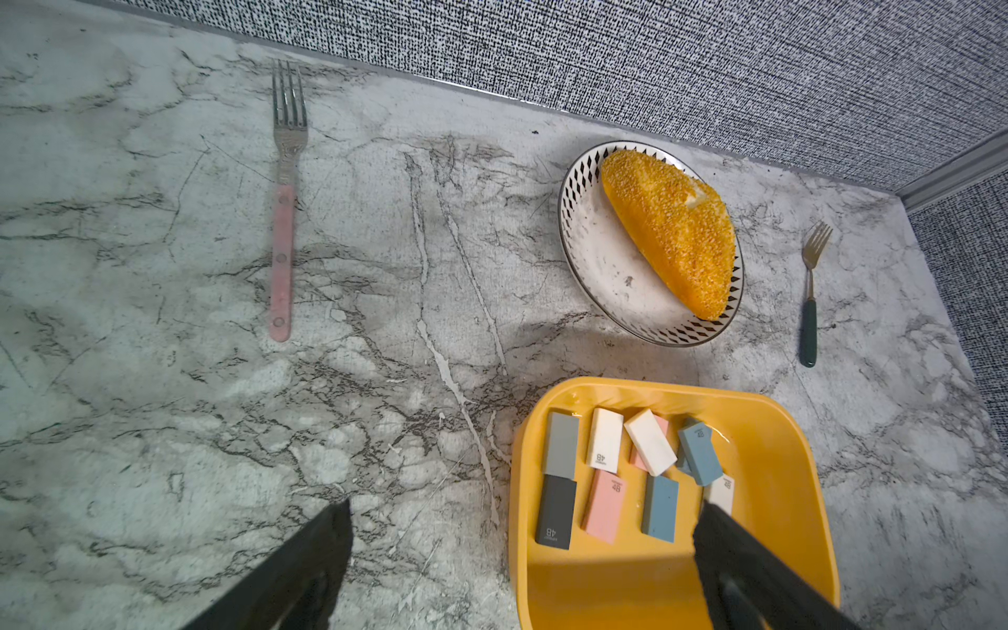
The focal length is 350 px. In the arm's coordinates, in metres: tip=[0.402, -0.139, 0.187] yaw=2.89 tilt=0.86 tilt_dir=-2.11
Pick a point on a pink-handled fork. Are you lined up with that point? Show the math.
Pink-handled fork: pixel (282, 256)
Going straight down, the gripper lands at: (439, 481)
Error right in the picture ≈ -0.123 m
Error up in the picture ≈ 0.142 m
Picture right, in the arm's axes = (cos(yaw), sin(yaw)) = (cos(2.89), sin(2.89)) = (-0.969, 0.249)
Picture up, in the arm's axes = (-sin(yaw), cos(yaw)) = (-0.249, -0.969)
Move = error right · picture right + error up · picture up = -0.123 · (-0.969, 0.249) + 0.142 · (-0.249, -0.969) = (0.084, -0.168) m
New position = tip + move = (0.402, -0.139) + (0.084, -0.168) = (0.486, -0.307) m
Length of the move = √(0.084² + (-0.168)²) = 0.188 m
Lined up (within 0.02 m)? 0.188 ≥ 0.02, so no
